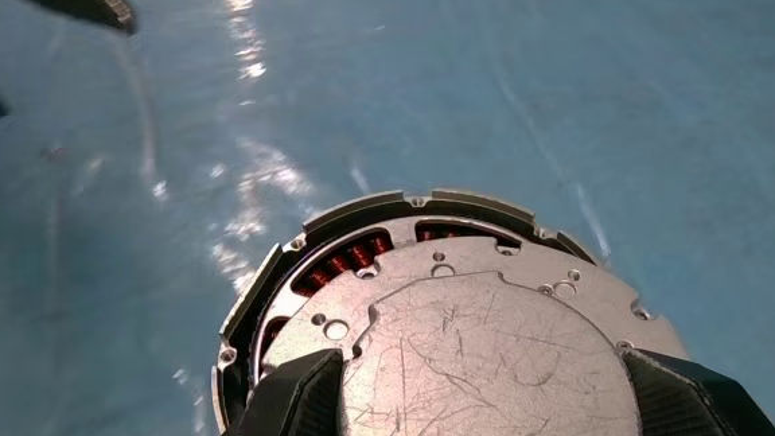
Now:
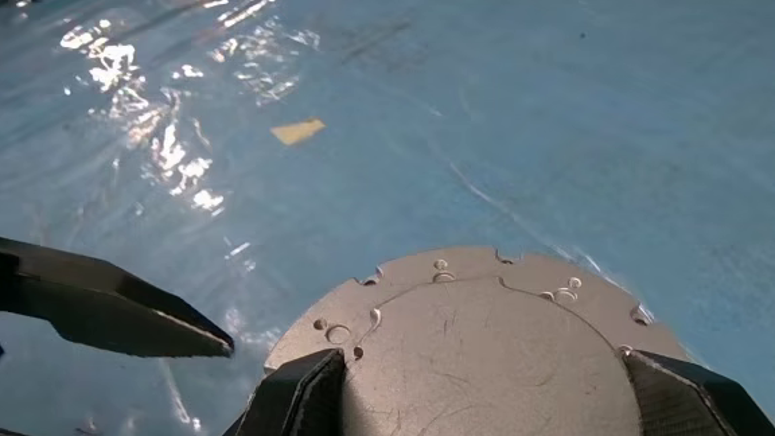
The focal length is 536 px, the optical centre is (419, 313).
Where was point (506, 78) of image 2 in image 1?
out of view
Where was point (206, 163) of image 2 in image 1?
out of view
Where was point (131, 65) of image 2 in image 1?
out of view
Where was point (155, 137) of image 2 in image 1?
out of view
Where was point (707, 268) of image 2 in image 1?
[673, 215]
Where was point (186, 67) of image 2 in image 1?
out of view
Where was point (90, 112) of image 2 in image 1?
out of view
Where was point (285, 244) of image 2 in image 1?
[294, 46]
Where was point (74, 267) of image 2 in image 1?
out of view
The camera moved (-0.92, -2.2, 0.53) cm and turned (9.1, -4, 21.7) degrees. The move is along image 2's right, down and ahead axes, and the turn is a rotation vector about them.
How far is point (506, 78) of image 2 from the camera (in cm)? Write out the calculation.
Match in image 1: out of view, so can't triangulate
Depth by eye ~ 28.0 cm
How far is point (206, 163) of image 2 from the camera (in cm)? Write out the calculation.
Match in image 1: out of view, so can't triangulate
Depth by eye ~ 31.2 cm
